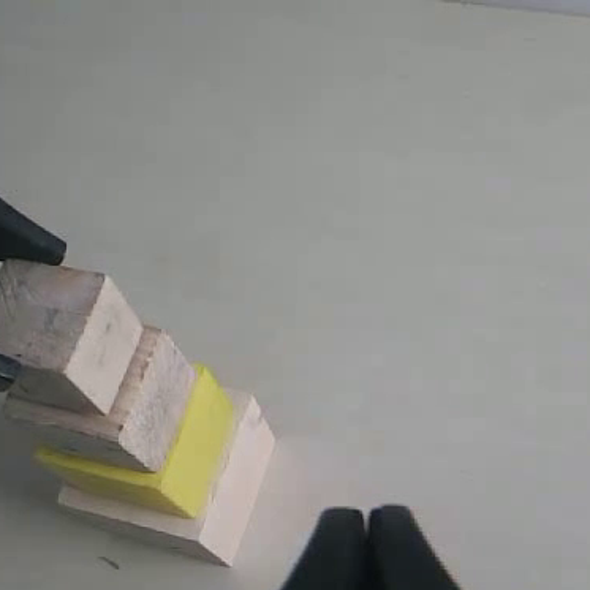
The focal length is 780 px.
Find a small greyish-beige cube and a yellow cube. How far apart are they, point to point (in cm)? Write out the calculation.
Small greyish-beige cube: at (62, 320), depth ~ 27.4 cm
Yellow cube: at (177, 489), depth ~ 35.8 cm
Offset in the image plane ~ 7.7 cm
Depth offset = 35.8 - 27.4 = 8.4 cm
Total distance = sqrt(offset in the image plane**2 + depth offset**2) = sqrt(7.7**2 + 8.4**2) = 11.4 cm
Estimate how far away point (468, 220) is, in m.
0.546
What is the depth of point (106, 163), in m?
0.588
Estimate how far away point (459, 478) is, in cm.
46.9
